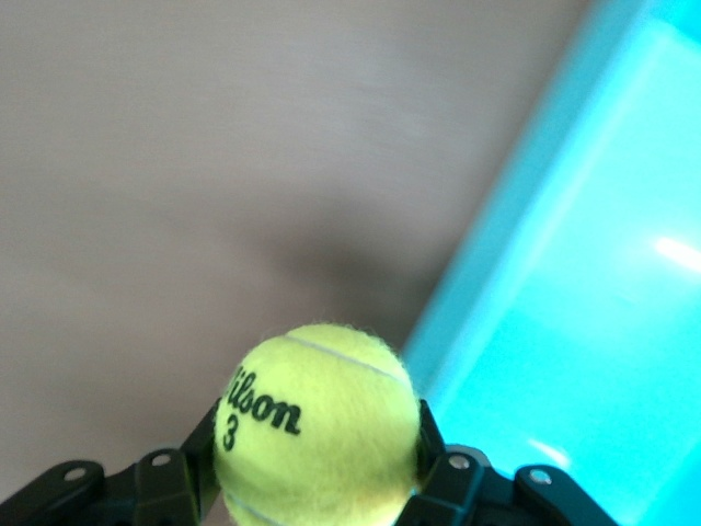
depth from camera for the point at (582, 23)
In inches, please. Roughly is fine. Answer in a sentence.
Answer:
In camera coordinates, the point at (582, 23) has a depth of 10 inches.
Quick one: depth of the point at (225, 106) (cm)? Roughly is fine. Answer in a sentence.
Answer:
The camera is separated from the point at (225, 106) by 26 centimetres.
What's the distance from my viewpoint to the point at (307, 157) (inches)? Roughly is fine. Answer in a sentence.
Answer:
The point at (307, 157) is at a depth of 10 inches.
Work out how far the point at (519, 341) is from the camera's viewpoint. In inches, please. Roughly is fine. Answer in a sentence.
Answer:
Along the camera's viewing axis, the point at (519, 341) is 11 inches out.
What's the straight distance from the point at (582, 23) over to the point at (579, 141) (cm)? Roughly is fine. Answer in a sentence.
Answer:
distance from the point at (582, 23) to the point at (579, 141) is roughly 7 centimetres
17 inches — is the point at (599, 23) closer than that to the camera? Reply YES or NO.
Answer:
YES
